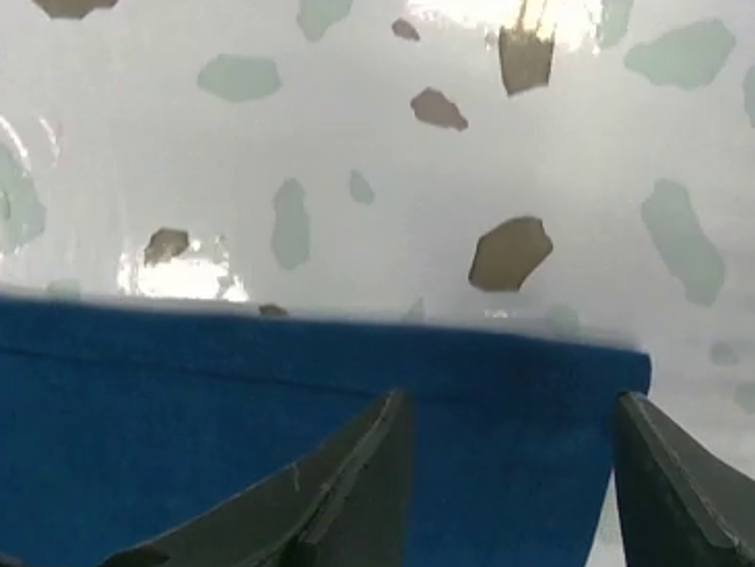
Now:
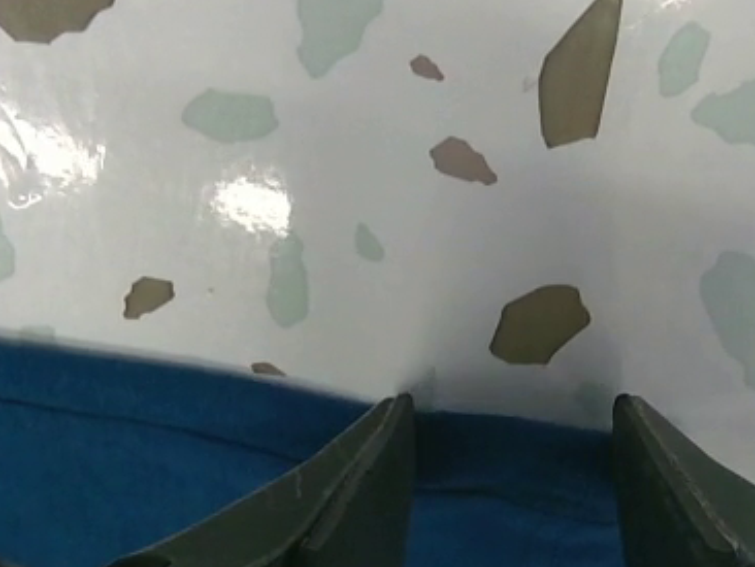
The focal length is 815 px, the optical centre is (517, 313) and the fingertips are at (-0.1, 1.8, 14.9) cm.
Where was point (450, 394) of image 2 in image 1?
[436, 322]
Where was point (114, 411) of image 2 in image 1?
[131, 358]
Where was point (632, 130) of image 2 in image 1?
[577, 78]
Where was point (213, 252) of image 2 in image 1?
[224, 202]
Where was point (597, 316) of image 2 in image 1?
[558, 244]
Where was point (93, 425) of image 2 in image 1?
[112, 372]
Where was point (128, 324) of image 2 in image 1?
[146, 273]
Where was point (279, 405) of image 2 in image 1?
[283, 342]
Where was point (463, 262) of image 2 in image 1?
[442, 200]
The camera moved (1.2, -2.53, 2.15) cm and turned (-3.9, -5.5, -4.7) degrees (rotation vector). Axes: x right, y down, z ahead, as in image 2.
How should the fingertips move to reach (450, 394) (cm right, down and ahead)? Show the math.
Match in image 1: (436, 322)
Lens distortion: small
Without the rotation = (436, 322) rotated by (3.9, 5.5, 4.7) degrees = (516, 263)
Shift in y = 263 − 394 = -131 px
Pixels from centre = 263 − 313 = -50 px
Depth = (focal length × move down − pixels from centre × move ahead) ÷ shift = (815 × (-2.53) − (-50) × 2.15) ÷ (-131) = (-2061.95 − (-107.5)) ÷ (-131) = -1954.45 ÷ (-131) = 14.9 cm
Right of the camera = (x − centre x) × depth ÷ focal length = (450 − 517) × 14.9 ÷ 815 = -1.2 cm
Down from the camera = (y − centre y) × depth ÷ focal length = (394 − 313) × 14.9 ÷ 815 = 1.5 cm
Offset = (right, down, depth) − fingertips = (-1.2, 1.5, 14.9) − (-0.1, 1.8, 14.9) = (-1.1, -0.3, 0.0) cm
If I closed now, would that point be between the fingertips? yes
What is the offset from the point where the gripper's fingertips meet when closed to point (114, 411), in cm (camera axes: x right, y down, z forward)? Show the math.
Match in image 1: (131, 358)
Lens distortion: small
Without the rotation = (131, 358) rotated by (3.9, 5.5, 4.7) degrees = (223, 274)
Shift in y = 274 − 411 = -137 px
Pixels from centre = 274 − 313 = -39 px
Depth = (focal length × move down − pixels from centre × move ahead) ÷ shift = (815 × (-2.53) − (-39) × 2.15) ÷ (-137) = (-2061.95 − (-83.85)) ÷ (-137) = -1978.1 ÷ (-137) = 14.4 cm
Right of the camera = (x − centre x) × depth ÷ focal length = (114 − 517) × 14.4 ÷ 815 = -7.1 cm
Down from the camera = (y − centre y) × depth ÷ focal length = (411 − 313) × 14.4 ÷ 815 = 1.7 cm
Offset = (right, down, depth) − fingertips = (-7.1, 1.7, 14.4) − (-0.1, 1.8, 14.9) = (-7.0, -0.1, -0.5) cm
If I closed now, would that point be between the fingertips? no
